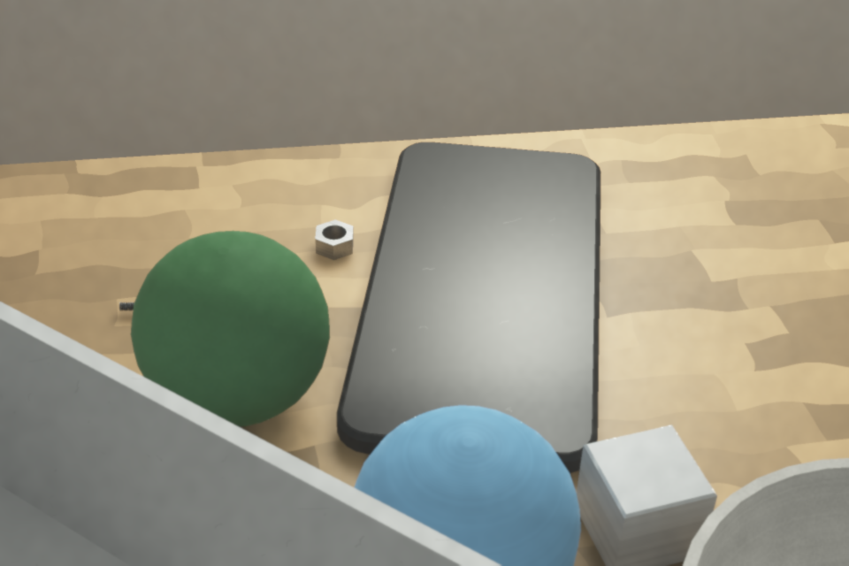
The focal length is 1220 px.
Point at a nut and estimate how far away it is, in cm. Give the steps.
Position in the image: (334, 240)
Opposite edges: (316, 240), (353, 240)
Apparent size = 353 - 316 = 37 px
Actual size ≈ 1.3 cm
Distance from the camera = focal length · actual size / apparent size = 1220 · 1.3 / 37 = 42.9 cm
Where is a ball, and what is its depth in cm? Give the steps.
Position in the image: (232, 325)
Opposite edges: (147, 276), (321, 368)
Apparent size = √((321 - 147)² + (368 - 276)²) = 197 px
Actual size ≈ 5.5 cm
Distance from the camera = focal length · actual size / apparent size = 1220 · 5.5 / 197 = 34.1 cm
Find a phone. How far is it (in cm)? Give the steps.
Position in the image: (482, 296)
Opposite edges: (365, 294), (599, 315)
Apparent size = √((599 - 365)² + (315 - 294)²) = 235 px
Actual size ≈ 7.6 cm
Distance from the camera = focal length · actual size / apparent size = 1220 · 7.6 / 235 = 39.5 cm
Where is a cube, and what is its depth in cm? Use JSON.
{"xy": [643, 498], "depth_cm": 30.9}
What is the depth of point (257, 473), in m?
0.256
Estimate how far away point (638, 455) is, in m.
0.320
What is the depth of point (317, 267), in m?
0.420
